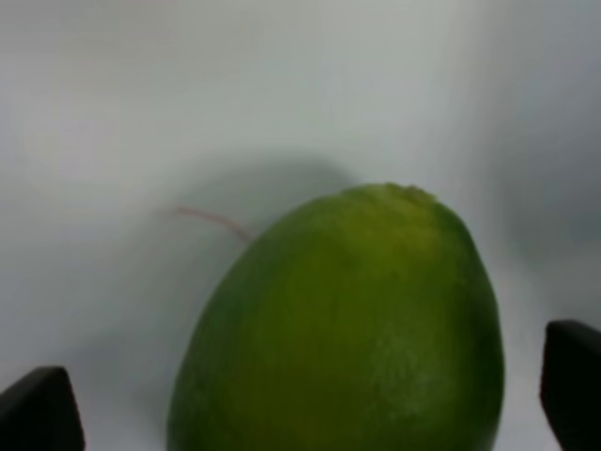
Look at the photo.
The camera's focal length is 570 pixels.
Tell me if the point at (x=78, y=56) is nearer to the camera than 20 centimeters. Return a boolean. True
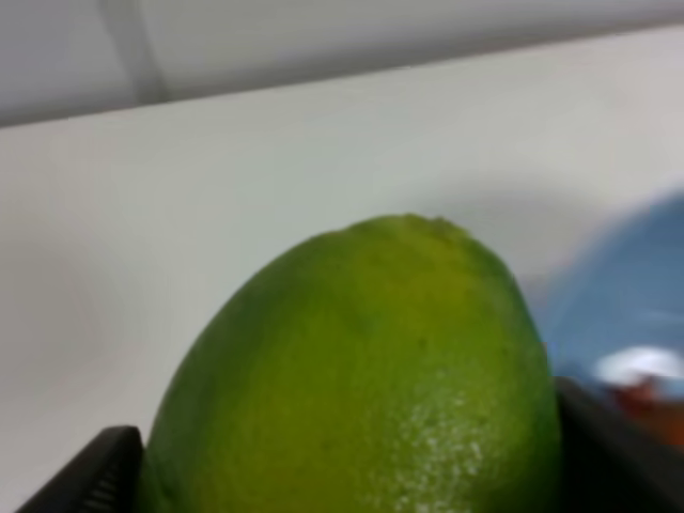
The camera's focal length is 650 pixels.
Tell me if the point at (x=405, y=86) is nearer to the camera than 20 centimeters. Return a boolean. False
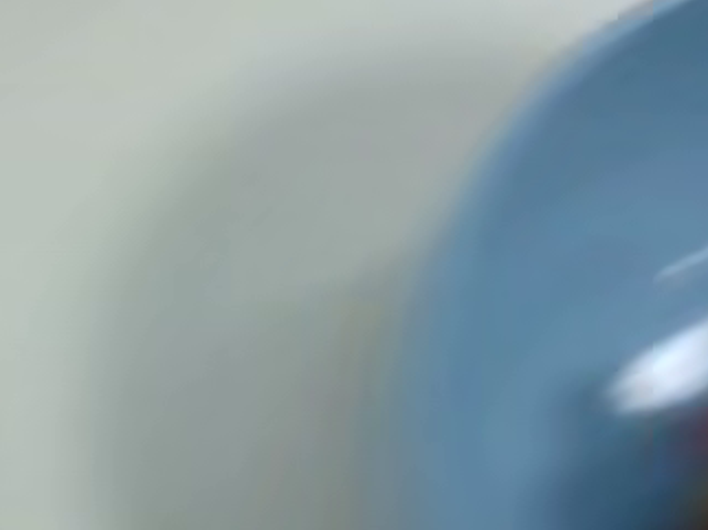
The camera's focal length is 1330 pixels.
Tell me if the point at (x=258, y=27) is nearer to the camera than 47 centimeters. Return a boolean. True
